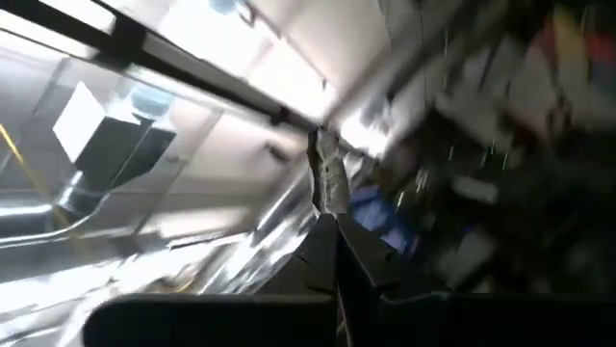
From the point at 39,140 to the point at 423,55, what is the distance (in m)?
3.553

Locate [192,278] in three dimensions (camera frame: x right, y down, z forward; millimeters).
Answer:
(-1545, 1339, 4095)

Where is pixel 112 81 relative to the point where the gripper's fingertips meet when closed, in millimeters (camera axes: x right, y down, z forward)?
(-1218, -598, 1776)

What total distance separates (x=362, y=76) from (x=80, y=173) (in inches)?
106.52

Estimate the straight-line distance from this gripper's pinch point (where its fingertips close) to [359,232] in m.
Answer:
0.023

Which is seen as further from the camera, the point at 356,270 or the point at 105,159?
the point at 105,159

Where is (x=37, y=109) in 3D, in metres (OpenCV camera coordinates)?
(-1.529, -0.375, 1.727)

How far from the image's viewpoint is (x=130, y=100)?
2040 millimetres

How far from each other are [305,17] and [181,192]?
1944mm

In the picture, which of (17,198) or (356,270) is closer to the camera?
(356,270)

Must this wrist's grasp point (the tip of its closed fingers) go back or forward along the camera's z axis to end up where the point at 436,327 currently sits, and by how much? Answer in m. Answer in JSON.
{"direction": "back", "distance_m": 0.070}

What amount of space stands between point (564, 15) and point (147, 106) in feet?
12.491

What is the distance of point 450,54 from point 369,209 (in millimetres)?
2946

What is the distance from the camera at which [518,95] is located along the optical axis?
10.937ft

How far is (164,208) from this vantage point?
9.870 feet

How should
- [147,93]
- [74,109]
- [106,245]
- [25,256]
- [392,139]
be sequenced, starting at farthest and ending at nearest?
[392,139] > [106,245] > [25,256] > [147,93] > [74,109]

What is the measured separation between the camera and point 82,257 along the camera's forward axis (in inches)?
104.40

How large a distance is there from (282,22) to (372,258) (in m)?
2.518

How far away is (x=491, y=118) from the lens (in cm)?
349.0

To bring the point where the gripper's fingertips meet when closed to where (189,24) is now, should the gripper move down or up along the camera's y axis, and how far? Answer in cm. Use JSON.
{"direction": "up", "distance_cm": 92.9}

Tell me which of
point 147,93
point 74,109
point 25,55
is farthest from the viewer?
point 147,93

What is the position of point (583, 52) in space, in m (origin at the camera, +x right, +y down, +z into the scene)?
(2.583, -1.168, 2.916)

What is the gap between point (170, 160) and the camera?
2.670 metres

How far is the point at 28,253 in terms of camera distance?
89.35 inches

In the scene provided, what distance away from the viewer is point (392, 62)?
3.426 m

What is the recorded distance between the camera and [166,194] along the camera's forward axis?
2.881 meters
